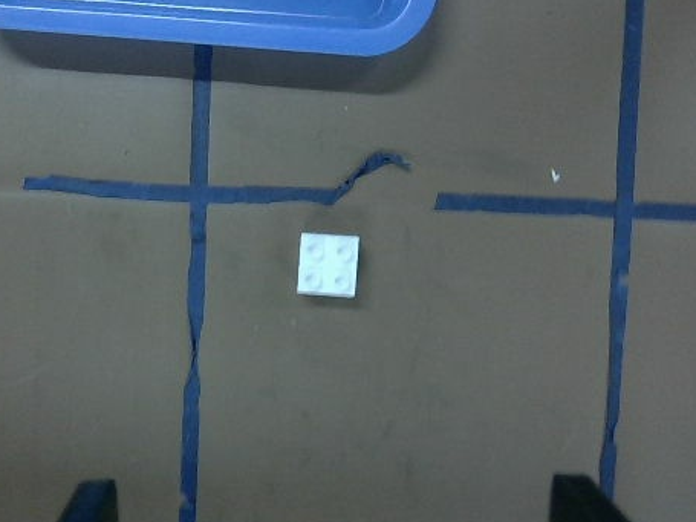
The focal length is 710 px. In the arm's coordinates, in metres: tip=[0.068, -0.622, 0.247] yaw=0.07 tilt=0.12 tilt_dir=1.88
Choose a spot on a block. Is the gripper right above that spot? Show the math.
Block: pixel (329, 254)
Spot straight below the gripper: (312, 341)
Gap right in the picture ≈ 0.011 m
Gap up in the picture ≈ 0.050 m
Picture right, in the arm's axes = (cos(yaw), sin(yaw)) = (cos(0.07), sin(0.07)) = (0.998, 0.070)
Picture up, in the arm's axes = (-sin(yaw), cos(yaw)) = (-0.070, 0.998)
Move = gap right × picture right + gap up × picture up = 0.011 × (0.998, 0.070) + 0.050 × (-0.070, 0.998) = (0.007, 0.051) m
Goal = tip + move = (0.068, -0.622) + (0.007, 0.051) = (0.075, -0.571) m
Length of the move = √(0.007² + 0.051²) = 0.051 m
Lined up (within 0.02 m)? 0.051 ≥ 0.02, so no
